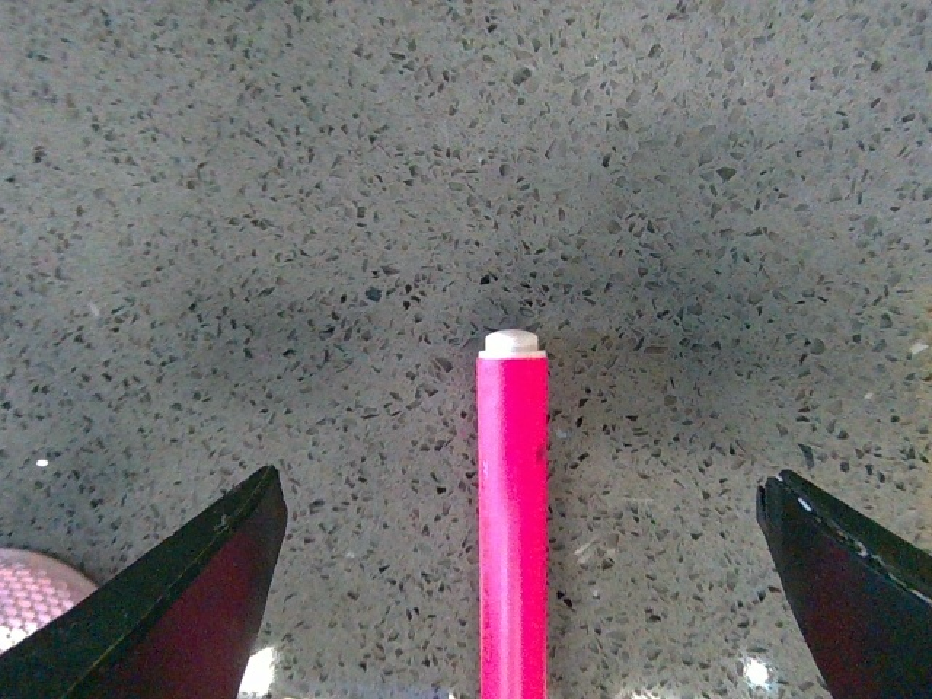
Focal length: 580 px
The pink pen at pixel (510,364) sits 30 millimetres from the gripper's fingertips.
